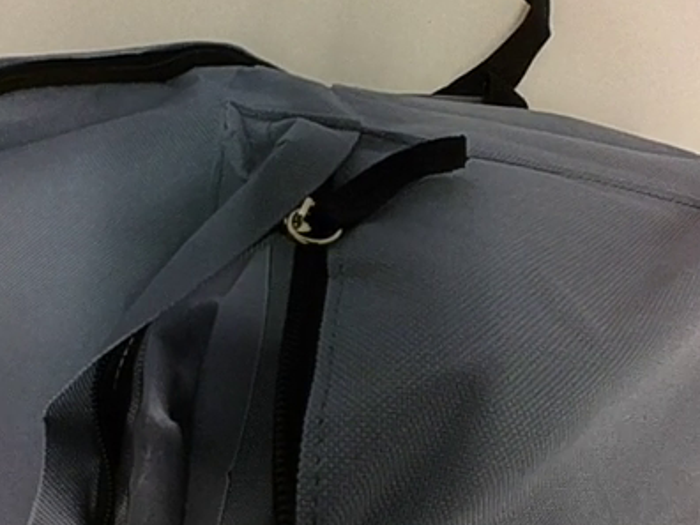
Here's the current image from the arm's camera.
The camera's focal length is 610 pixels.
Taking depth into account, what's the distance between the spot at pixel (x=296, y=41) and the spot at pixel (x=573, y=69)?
Estimated: 0.180 m.
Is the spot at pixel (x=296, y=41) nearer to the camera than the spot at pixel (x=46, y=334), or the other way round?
Should be the spot at pixel (x=46, y=334).
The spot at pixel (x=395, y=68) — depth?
About 0.362 m from the camera.
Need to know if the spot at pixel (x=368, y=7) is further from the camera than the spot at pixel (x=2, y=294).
Yes.
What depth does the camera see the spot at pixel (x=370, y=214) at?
It's roughly 0.225 m from the lens.
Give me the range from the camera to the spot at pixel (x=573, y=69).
Looks like 0.368 m.
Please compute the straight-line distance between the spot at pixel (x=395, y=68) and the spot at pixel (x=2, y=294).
Estimated: 0.257 m.
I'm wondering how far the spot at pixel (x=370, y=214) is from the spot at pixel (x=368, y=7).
0.212 m
